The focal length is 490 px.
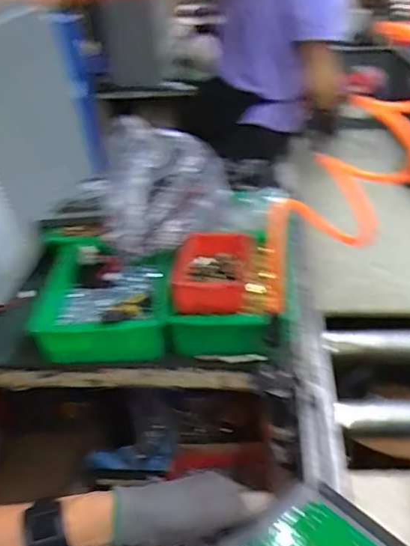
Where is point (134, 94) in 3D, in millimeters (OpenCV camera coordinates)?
(-246, -626, 1800)

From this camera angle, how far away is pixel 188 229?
792 mm

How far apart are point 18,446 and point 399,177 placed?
36.14 inches

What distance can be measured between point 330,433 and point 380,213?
0.520 m

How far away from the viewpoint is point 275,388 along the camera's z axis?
0.596m

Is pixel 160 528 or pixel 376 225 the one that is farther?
pixel 376 225

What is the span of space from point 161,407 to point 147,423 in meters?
0.045

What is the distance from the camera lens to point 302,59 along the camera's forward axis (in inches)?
51.78

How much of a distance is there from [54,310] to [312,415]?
1.409 feet

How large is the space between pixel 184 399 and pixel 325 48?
0.988 metres

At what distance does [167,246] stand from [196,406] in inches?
16.98

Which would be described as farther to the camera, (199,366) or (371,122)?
(371,122)

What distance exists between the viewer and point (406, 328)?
2.515ft

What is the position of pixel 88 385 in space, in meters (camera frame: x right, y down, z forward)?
(-0.166, 0.161, 0.694)

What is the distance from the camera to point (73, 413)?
1092mm

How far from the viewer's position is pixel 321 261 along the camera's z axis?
2.971ft

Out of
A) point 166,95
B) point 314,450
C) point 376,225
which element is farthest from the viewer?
point 166,95

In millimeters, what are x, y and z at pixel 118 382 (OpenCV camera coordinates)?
(-122, 155, 688)

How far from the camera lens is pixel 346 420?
24.36 inches

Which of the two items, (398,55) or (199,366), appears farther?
(398,55)

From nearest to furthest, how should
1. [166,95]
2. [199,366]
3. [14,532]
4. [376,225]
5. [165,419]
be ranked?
1. [14,532]
2. [199,366]
3. [376,225]
4. [165,419]
5. [166,95]

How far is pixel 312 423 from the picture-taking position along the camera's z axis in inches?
23.82

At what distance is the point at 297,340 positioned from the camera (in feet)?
2.369
